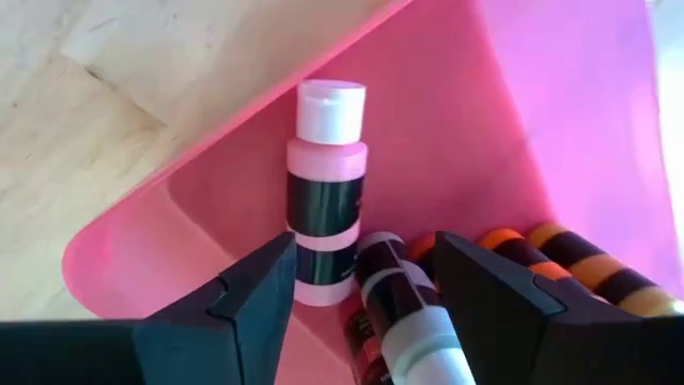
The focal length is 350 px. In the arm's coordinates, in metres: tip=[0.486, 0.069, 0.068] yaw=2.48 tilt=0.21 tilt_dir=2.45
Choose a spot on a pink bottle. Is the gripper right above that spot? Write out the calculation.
Pink bottle: at (325, 193)
Where the gripper would land: (346, 203)
Gap right in the picture ≈ -0.009 m
Gap up in the picture ≈ 0.005 m
Picture right, in the arm's axes = (cos(yaw), sin(yaw)) = (cos(2.48), sin(2.48)) = (-0.789, 0.614)
Picture up, in the arm's axes = (-sin(yaw), cos(yaw)) = (-0.614, -0.789)
Move = gap right × picture right + gap up × picture up = -0.009 × (-0.789, 0.614) + 0.005 × (-0.614, -0.789) = (0.004, -0.009) m
New position = tip + move = (0.486, 0.069) + (0.004, -0.009) = (0.490, 0.060) m
Distance to move = √(0.004² + (-0.009)²) = 0.010 m
Lined up (within 0.02 m)? 0.010 < 0.02, so yes
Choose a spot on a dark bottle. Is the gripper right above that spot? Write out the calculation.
Dark bottle: at (401, 316)
Where the gripper would land: (346, 203)
Gap right in the picture ≈ 0.017 m
Gap up in the picture ≈ -0.041 m
Picture right, in the arm's axes = (cos(yaw), sin(yaw)) = (cos(2.48), sin(2.48)) = (-0.789, 0.614)
Picture up, in the arm's axes = (-sin(yaw), cos(yaw)) = (-0.614, -0.789)
Move = gap right × picture right + gap up × picture up = 0.017 × (-0.789, 0.614) + (-0.041) × (-0.614, -0.789) = (0.012, 0.043) m
New position = tip + move = (0.486, 0.069) + (0.012, 0.043) = (0.498, 0.112) m
Distance to move = √(0.012² + 0.043²) = 0.045 m
Lined up (within 0.02 m)? 0.045 ≥ 0.02, so no
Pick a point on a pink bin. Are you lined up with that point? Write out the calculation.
Pink bin: at (599, 117)
Where the gripper would land: (346, 203)
Gap right in the picture ≈ 0.156 m
Gap up in the picture ≈ 0.025 m
Picture right, in the arm's axes = (cos(yaw), sin(yaw)) = (cos(2.48), sin(2.48)) = (-0.789, 0.614)
Picture up, in the arm's axes = (-sin(yaw), cos(yaw)) = (-0.614, -0.789)
Move = gap right × picture right + gap up × picture up = 0.156 × (-0.789, 0.614) + 0.025 × (-0.614, -0.789) = (-0.138, 0.076) m
New position = tip + move = (0.486, 0.069) + (-0.138, 0.076) = (0.348, 0.145) m
Distance to move = √((-0.138)² + 0.076²) = 0.158 m
Lined up (within 0.02 m)? 0.158 ≥ 0.02, so no
